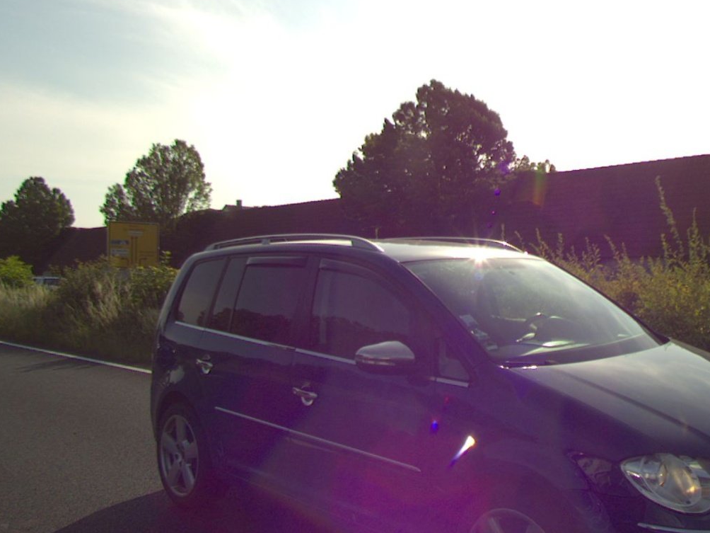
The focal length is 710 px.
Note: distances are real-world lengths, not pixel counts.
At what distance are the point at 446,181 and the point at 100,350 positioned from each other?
20.2m

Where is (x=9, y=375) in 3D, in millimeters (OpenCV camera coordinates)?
(-4787, 1489, 10975)

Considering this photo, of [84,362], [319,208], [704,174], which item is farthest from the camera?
[319,208]

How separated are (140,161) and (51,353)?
44930 millimetres

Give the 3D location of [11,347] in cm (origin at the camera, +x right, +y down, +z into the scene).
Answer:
(-650, 152, 1499)

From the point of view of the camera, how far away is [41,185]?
265 ft

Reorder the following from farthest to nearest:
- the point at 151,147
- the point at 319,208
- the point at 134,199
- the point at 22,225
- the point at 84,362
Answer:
1. the point at 22,225
2. the point at 151,147
3. the point at 134,199
4. the point at 319,208
5. the point at 84,362

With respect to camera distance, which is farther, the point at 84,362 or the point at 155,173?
the point at 155,173

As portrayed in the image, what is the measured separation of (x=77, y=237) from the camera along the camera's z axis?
256 feet

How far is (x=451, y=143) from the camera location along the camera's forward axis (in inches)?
1264

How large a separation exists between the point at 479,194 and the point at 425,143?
14.2 feet

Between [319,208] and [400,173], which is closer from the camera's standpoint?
[400,173]

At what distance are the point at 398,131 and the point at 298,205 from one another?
16.3 m

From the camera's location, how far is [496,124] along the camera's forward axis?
112 ft

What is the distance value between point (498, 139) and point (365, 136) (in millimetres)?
6857

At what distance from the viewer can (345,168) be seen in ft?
118

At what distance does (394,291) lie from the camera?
5230mm

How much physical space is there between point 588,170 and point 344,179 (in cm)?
1170

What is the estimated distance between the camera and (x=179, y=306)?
17.7 ft

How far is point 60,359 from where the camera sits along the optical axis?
12.8 metres

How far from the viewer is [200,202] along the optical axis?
57.7m

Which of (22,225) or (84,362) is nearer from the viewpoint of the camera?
(84,362)

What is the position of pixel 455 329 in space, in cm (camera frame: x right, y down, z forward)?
(71, 42, 485)
